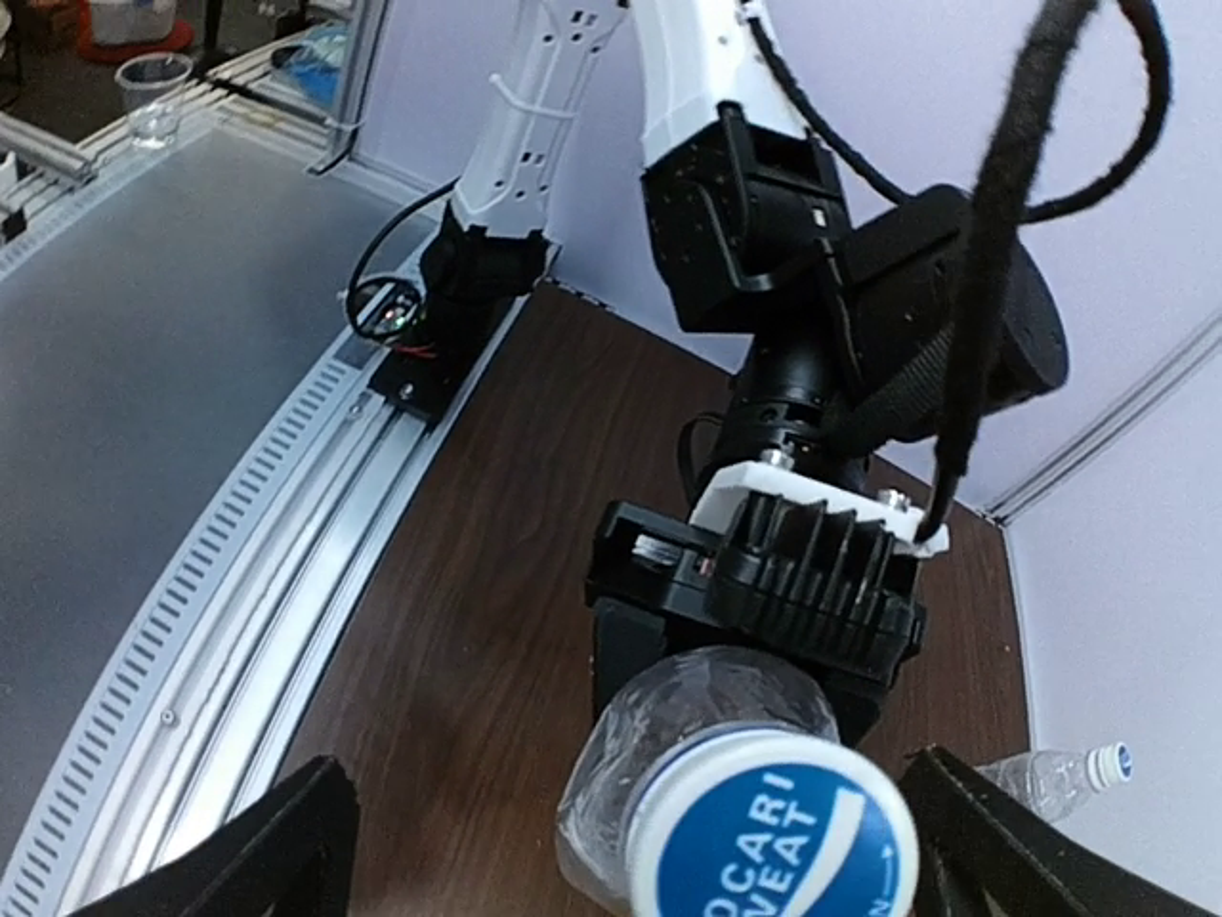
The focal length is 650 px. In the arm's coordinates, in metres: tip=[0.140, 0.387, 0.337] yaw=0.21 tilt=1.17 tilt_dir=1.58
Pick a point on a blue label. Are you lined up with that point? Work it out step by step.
Blue label: pixel (787, 835)
Where the gripper would land if lowered straight down: (630, 802)
Offset right in the image ≈ -0.001 m
Offset up in the image ≈ -0.011 m
Image right, in the arm's axes = (cos(yaw), sin(yaw)) = (cos(0.21), sin(0.21)) = (0.978, 0.208)
Image up, in the arm's axes = (-sin(yaw), cos(yaw)) = (-0.208, 0.978)
Move = offset right × image right + offset up × image up = -0.001 × (0.978, 0.208) + (-0.011) × (-0.208, 0.978) = (0.001, -0.011) m
Goal = tip + move = (0.140, 0.387) + (0.001, -0.011) = (0.141, 0.376) m
Length of the move = √(0.001² + (-0.011)²) = 0.011 m
Lined up (within 0.02 m)? 0.011 < 0.02, so yes
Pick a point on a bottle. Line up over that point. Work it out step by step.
Bottle: pixel (1054, 784)
Where the gripper would land if lowered straight down: (630, 802)
Offset right in the image ≈ 0.400 m
Offset up in the image ≈ 0.028 m
Image right, in the arm's axes = (cos(yaw), sin(yaw)) = (cos(0.21), sin(0.21)) = (0.978, 0.208)
Image up, in the arm's axes = (-sin(yaw), cos(yaw)) = (-0.208, 0.978)
Move = offset right × image right + offset up × image up = 0.400 × (0.978, 0.208) + 0.028 × (-0.208, 0.978) = (0.385, 0.111) m
Goal = tip + move = (0.140, 0.387) + (0.385, 0.111) = (0.525, 0.498) m
Length of the move = √(0.385² + 0.111²) = 0.401 m
Already lined up (within 0.02 m)? 0.401 ≥ 0.02, so no
